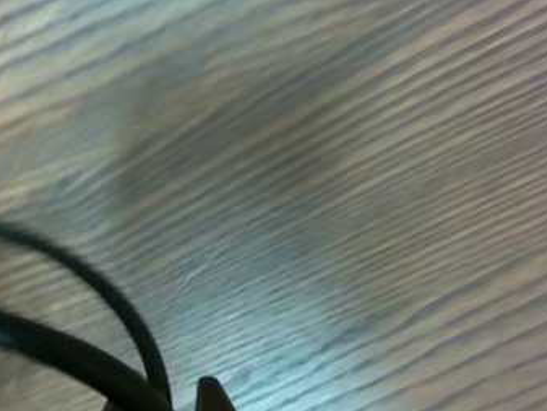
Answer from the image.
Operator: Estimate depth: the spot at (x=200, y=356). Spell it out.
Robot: nineteen centimetres
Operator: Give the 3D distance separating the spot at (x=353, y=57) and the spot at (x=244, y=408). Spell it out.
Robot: thirteen centimetres
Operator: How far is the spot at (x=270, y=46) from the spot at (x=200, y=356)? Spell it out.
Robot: eleven centimetres
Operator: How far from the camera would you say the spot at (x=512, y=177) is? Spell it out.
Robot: nineteen centimetres
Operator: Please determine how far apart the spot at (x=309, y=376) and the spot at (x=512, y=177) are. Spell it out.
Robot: ten centimetres
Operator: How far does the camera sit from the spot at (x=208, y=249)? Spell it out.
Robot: eighteen centimetres
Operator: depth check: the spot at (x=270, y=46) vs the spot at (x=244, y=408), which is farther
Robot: the spot at (x=244, y=408)
